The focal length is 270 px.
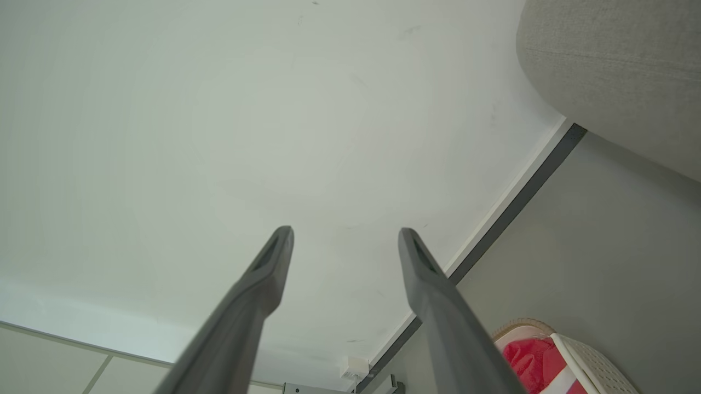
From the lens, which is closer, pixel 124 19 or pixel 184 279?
pixel 124 19

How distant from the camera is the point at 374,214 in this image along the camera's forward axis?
65.6 cm

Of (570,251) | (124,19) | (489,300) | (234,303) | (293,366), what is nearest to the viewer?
(234,303)

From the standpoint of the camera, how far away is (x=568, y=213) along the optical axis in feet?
1.74

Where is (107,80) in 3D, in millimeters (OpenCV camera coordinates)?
(-450, -252, 482)

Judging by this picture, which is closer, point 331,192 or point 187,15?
point 187,15

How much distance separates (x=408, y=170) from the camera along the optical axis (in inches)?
23.26

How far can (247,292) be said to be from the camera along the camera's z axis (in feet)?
0.25

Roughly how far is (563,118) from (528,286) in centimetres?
35.4

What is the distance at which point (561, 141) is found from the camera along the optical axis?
1.779ft

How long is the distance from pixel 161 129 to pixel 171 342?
0.83 metres

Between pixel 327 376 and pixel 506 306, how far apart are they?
32.29 inches

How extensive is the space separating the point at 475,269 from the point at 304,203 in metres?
0.50

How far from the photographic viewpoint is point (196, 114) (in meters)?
0.52

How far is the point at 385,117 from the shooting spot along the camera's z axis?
0.53 meters

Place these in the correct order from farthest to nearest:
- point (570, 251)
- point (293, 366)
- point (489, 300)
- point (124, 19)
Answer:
point (293, 366) > point (489, 300) > point (570, 251) > point (124, 19)

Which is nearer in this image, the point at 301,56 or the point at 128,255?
the point at 301,56

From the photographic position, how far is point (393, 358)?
98.9 centimetres

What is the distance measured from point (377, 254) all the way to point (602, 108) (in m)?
0.55

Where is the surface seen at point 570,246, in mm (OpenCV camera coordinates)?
(433, 60, 507)

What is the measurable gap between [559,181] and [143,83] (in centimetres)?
86.1

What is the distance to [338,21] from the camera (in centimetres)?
44.0

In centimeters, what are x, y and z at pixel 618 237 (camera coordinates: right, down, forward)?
(45.7, 3.7, 43.3)
